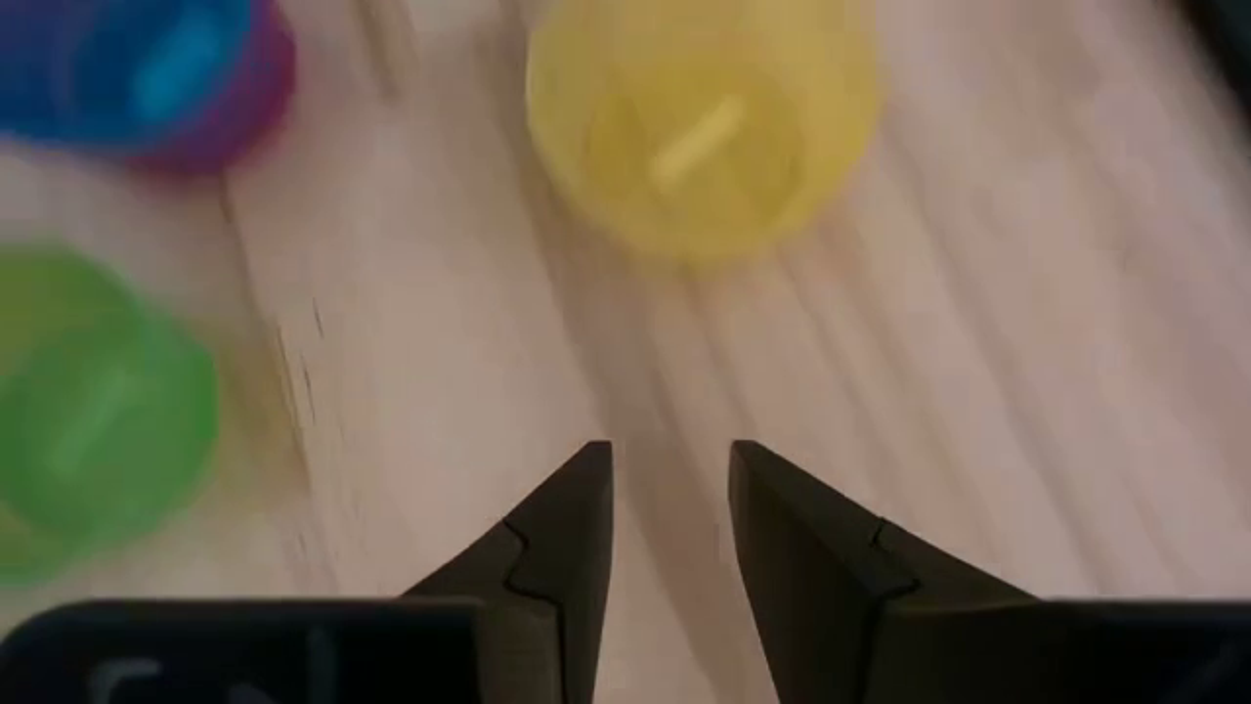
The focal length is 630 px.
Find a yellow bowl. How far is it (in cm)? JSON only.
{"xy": [696, 118], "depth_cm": 26.5}
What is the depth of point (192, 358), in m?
0.26
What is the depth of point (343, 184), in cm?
26.8
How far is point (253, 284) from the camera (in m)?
0.26
